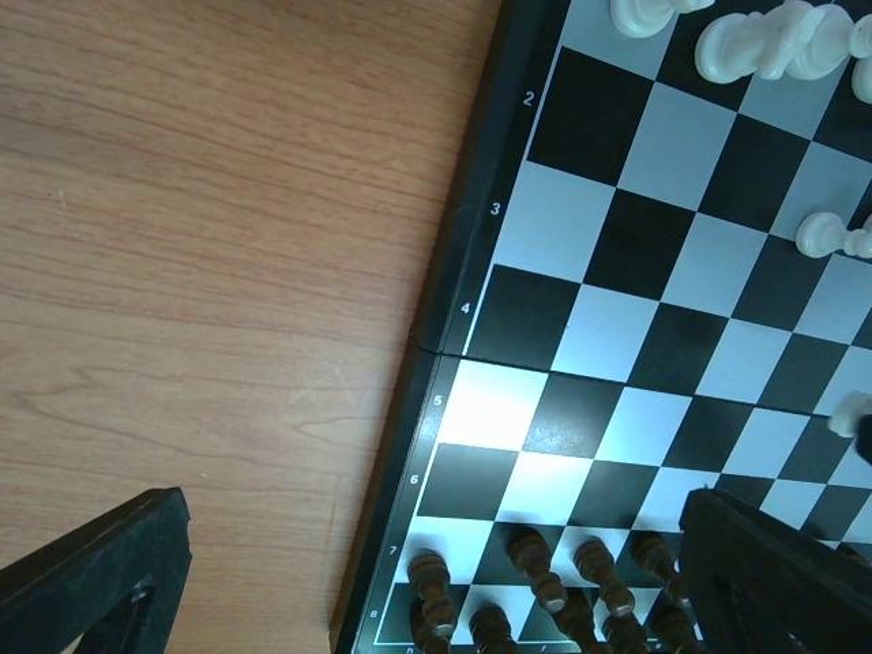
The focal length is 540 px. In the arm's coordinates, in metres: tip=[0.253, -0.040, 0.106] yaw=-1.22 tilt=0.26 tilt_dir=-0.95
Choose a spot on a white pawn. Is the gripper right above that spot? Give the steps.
White pawn: pixel (822, 235)
Going straight down, the gripper lands at: (366, 334)
Gap right in the image ≈ 0.152 m
Gap up in the image ≈ 0.033 m
Image right, in the arm's axes = (cos(yaw), sin(yaw)) = (cos(-1.22), sin(-1.22)) = (0.344, -0.939)
Image up, in the arm's axes = (-sin(yaw), cos(yaw)) = (0.939, 0.344)
Move = gap right * image right + gap up * image up = 0.152 * (0.344, -0.939) + 0.033 * (0.939, 0.344) = (0.083, -0.131) m
New position = tip + move = (0.253, -0.040) + (0.083, -0.131) = (0.336, -0.171) m
Length of the move = sqrt(0.083^2 + (-0.131)^2) = 0.155 m
Lined up (within 0.02 m)? 0.155 >= 0.02, so no
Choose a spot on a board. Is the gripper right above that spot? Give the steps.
Board: pixel (631, 344)
Going straight down, the gripper lands at: (366, 334)
Gap right in the image ≈ 0.091 m
Gap up in the image ≈ -0.005 m
Image right, in the arm's axes = (cos(yaw), sin(yaw)) = (cos(-1.22), sin(-1.22)) = (0.344, -0.939)
Image up, in the arm's axes = (-sin(yaw), cos(yaw)) = (0.939, 0.344)
Move = gap right * image right + gap up * image up = 0.091 * (0.344, -0.939) + (-0.005) * (0.939, 0.344) = (0.027, -0.087) m
New position = tip + move = (0.253, -0.040) + (0.027, -0.087) = (0.280, -0.127) m
Length of the move = sqrt(0.027^2 + (-0.087)^2) = 0.091 m
Lined up (within 0.02 m)? 0.091 >= 0.02, so no
